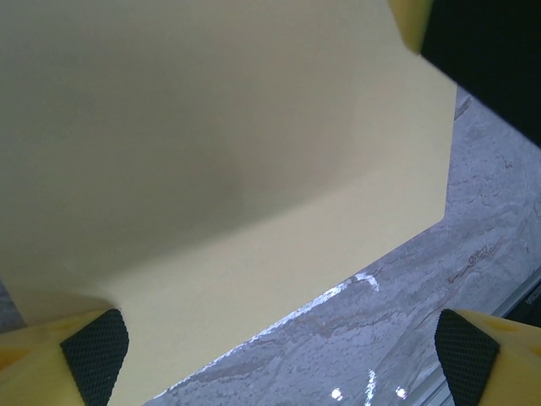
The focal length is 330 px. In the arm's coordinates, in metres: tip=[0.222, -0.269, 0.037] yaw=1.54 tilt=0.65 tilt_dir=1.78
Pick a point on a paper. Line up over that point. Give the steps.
Paper: pixel (212, 169)
Spot straight below the gripper: (232, 286)
Error right in the image ≈ -0.005 m
Error up in the image ≈ 0.042 m
Image right, in the arm's axes = (cos(yaw), sin(yaw)) = (cos(1.54), sin(1.54)) = (0.031, 1.000)
Image up, in the arm's axes = (-sin(yaw), cos(yaw)) = (-1.000, 0.031)
Move = error right · image right + error up · image up = -0.005 · (0.031, 1.000) + 0.042 · (-1.000, 0.031) = (-0.042, -0.004) m
Goal = tip + move = (0.222, -0.269) + (-0.042, -0.004) = (0.180, -0.273) m
Distance to move = √((-0.042)² + (-0.004)²) = 0.042 m
Lined up before moving (within 0.02 m)? 0.042 ≥ 0.02, so no
